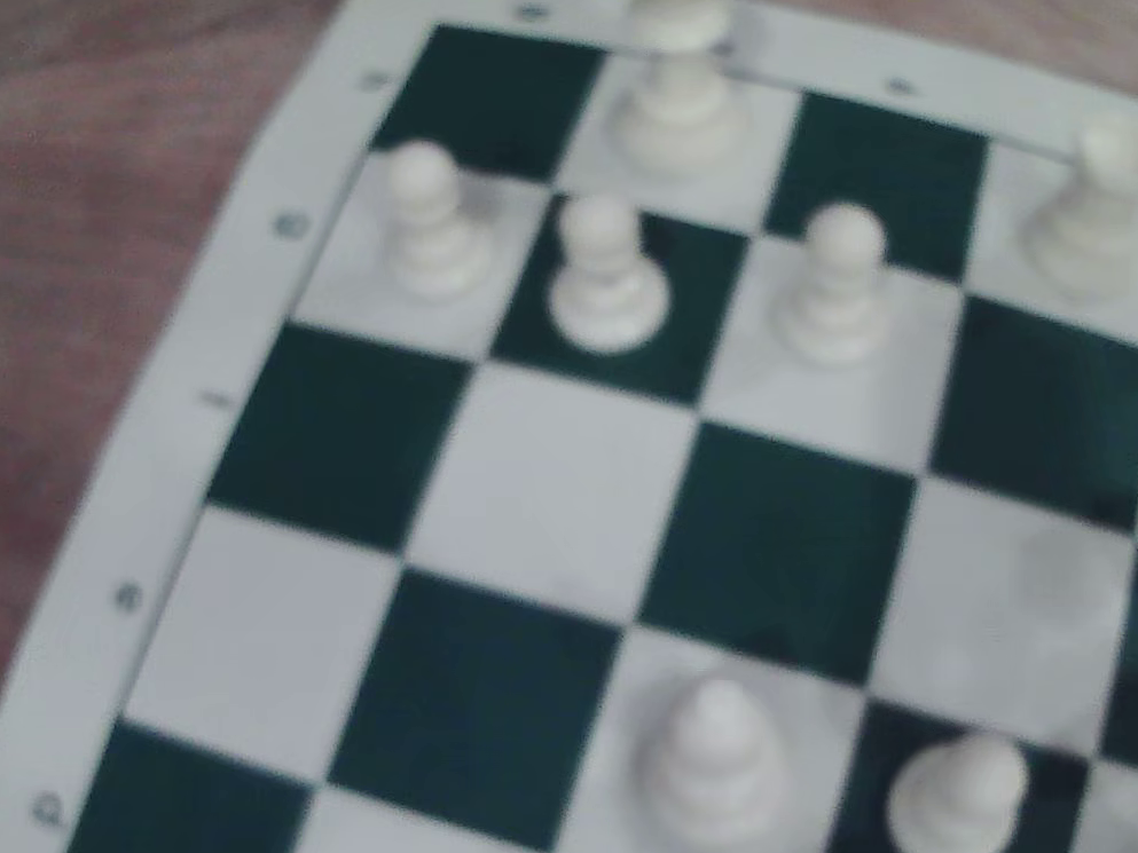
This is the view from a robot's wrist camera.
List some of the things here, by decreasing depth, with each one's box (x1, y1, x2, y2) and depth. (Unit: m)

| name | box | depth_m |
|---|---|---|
| white chess piece | [613, 53, 751, 176] | 0.231 |
| white chess piece | [386, 140, 493, 301] | 0.229 |
| white chess piece | [549, 195, 669, 354] | 0.224 |
| white chess piece | [771, 203, 889, 366] | 0.218 |
| white chess piece | [641, 677, 790, 848] | 0.198 |

